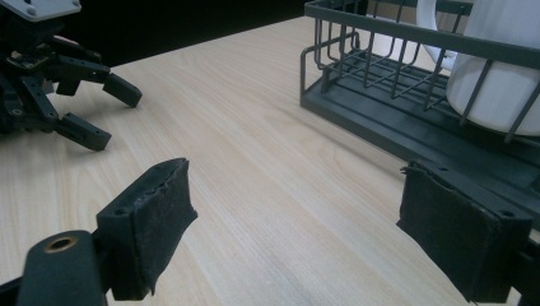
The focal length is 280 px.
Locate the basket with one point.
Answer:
(382, 96)

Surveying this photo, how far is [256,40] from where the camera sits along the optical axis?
0.496m

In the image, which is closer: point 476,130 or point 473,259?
point 473,259

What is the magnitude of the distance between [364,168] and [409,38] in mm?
101

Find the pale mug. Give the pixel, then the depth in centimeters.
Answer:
[503, 70], 15.9 centimeters

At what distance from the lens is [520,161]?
0.639 feet

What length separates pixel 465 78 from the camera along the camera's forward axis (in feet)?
0.595

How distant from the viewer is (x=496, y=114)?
17.3cm

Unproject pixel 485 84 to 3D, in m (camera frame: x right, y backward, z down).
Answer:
(0.135, -0.170, -0.043)

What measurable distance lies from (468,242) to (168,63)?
450mm

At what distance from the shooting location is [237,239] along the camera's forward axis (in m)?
0.186

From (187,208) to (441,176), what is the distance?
0.082 meters

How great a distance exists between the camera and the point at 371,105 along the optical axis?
10.44 inches

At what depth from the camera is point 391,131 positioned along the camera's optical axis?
24.0 centimetres

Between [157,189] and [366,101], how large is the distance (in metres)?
0.239

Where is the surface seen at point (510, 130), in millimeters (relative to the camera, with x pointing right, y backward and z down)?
(150, -171, -14)

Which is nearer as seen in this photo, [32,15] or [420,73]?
[32,15]

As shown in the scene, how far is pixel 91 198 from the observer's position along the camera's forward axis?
0.220 m

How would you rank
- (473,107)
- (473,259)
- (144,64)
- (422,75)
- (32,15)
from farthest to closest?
(144,64), (422,75), (32,15), (473,107), (473,259)
